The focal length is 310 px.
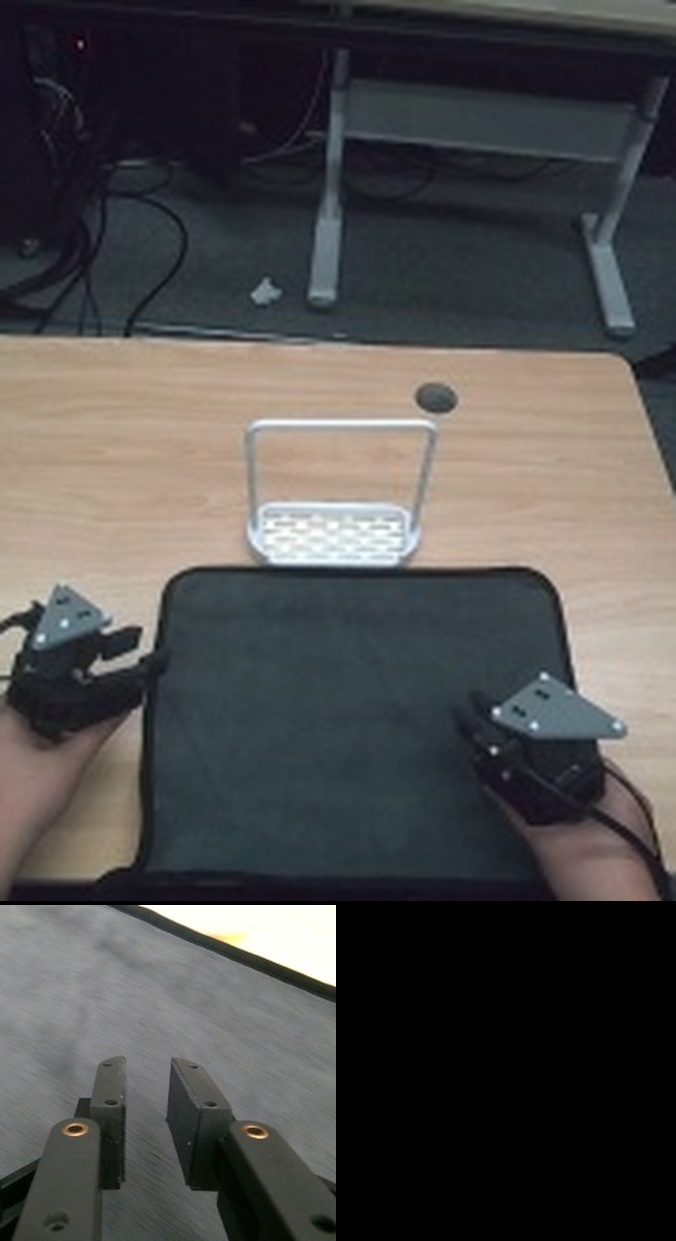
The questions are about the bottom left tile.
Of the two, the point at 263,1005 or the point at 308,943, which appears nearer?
the point at 263,1005

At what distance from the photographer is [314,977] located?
0.240 metres

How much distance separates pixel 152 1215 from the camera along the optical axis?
0.124m

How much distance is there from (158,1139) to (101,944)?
14.9 cm

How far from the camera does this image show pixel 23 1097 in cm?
13.8

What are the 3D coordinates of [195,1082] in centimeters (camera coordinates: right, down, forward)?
(0.8, 0.3, 9.1)

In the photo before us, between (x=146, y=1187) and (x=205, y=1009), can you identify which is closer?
(x=146, y=1187)

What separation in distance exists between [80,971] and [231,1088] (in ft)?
0.397

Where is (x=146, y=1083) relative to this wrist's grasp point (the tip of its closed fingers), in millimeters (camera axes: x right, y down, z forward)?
(-3, -1, 45)

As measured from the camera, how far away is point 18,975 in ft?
0.595

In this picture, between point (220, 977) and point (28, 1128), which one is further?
point (220, 977)

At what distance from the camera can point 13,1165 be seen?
0.121 m

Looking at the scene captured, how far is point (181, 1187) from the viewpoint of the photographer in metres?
0.133

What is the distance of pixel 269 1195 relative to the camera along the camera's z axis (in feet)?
0.179

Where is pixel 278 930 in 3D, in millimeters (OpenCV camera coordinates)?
(90, -119, 268)

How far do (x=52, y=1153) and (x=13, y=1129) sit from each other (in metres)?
0.084

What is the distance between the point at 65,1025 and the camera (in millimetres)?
167

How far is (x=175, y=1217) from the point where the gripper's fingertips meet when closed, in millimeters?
56

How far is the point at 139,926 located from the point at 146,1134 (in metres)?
0.170

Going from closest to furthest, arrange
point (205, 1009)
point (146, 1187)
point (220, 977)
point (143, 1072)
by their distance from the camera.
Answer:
point (146, 1187)
point (143, 1072)
point (205, 1009)
point (220, 977)

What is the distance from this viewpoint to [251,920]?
270 mm

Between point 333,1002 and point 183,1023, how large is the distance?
113 millimetres

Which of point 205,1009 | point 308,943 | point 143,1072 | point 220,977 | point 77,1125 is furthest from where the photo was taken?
point 308,943

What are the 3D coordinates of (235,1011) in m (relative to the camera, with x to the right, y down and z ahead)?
(0.042, -0.039, 0.202)

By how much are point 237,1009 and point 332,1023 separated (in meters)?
0.063

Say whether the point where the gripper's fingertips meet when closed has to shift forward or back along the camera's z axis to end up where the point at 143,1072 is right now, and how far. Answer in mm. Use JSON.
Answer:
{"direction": "forward", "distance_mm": 49}

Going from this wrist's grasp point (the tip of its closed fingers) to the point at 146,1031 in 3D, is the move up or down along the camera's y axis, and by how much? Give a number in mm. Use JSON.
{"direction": "up", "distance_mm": 30}
